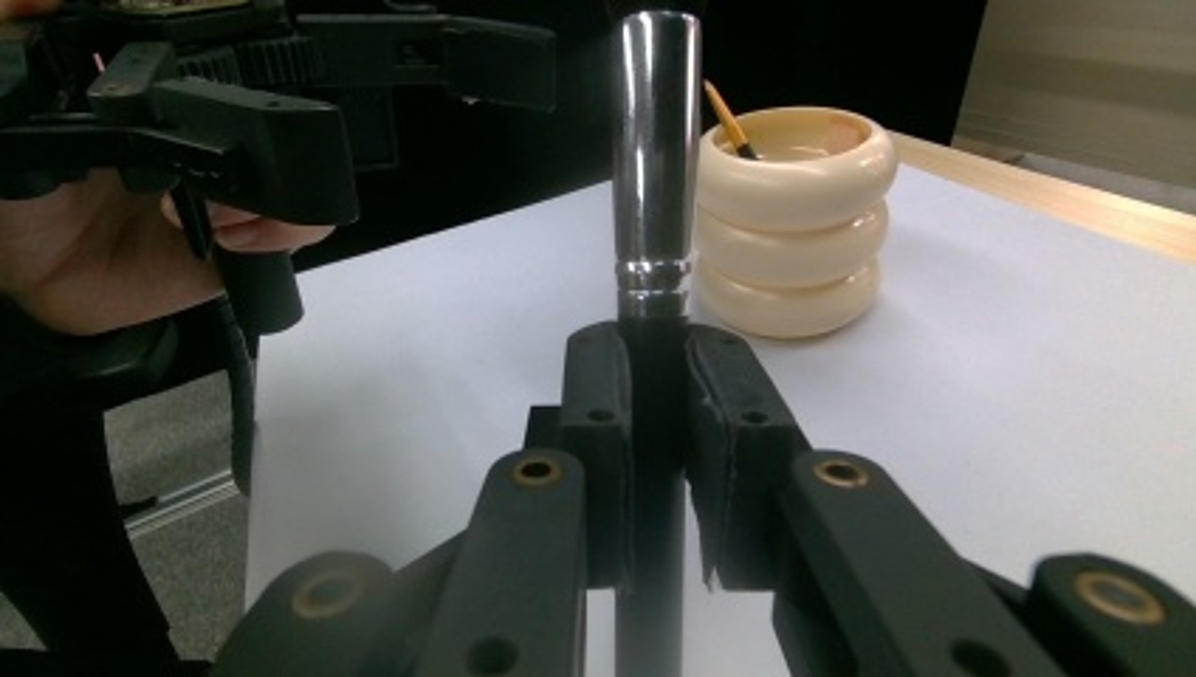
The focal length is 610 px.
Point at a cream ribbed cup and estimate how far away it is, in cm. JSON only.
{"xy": [791, 215], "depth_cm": 28.1}
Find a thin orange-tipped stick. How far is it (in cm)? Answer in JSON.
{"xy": [729, 119], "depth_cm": 32.4}
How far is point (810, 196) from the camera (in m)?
0.28
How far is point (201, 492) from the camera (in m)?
1.37
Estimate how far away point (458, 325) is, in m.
0.39
